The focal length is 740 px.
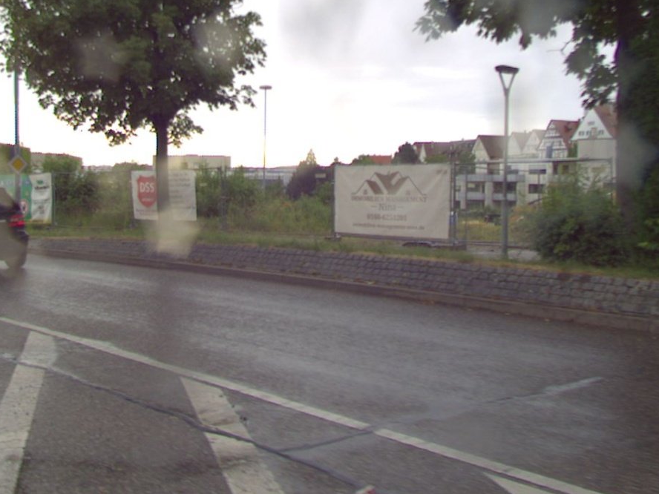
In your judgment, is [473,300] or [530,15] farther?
[530,15]

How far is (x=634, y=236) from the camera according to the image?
903 cm

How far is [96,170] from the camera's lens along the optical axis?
26686 mm

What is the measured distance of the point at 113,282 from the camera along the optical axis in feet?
35.1

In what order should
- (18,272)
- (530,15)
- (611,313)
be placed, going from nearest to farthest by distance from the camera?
(611,313) < (530,15) < (18,272)

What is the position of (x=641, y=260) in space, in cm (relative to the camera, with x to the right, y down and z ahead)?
(356, 13, 906)

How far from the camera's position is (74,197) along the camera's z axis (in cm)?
2679

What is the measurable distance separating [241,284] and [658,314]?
5302 mm

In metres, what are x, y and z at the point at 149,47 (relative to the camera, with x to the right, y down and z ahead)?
(-3.37, -3.64, 13.37)

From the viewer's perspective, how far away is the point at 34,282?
441 inches

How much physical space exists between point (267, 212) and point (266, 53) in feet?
25.1

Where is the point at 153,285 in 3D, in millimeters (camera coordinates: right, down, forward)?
(-2550, 553, 10515)

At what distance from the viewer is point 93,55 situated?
526 inches

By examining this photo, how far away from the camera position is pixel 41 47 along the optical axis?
1341 cm

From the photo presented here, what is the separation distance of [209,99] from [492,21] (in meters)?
5.57

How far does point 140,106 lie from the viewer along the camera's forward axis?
552 inches

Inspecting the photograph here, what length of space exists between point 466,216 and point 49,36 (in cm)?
1061

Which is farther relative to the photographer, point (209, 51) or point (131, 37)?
point (209, 51)

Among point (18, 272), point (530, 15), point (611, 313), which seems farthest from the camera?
point (18, 272)

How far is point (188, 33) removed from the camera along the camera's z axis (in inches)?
609

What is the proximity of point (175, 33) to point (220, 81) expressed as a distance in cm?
122

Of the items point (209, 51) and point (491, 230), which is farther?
point (491, 230)

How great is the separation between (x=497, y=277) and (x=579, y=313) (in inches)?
47.9
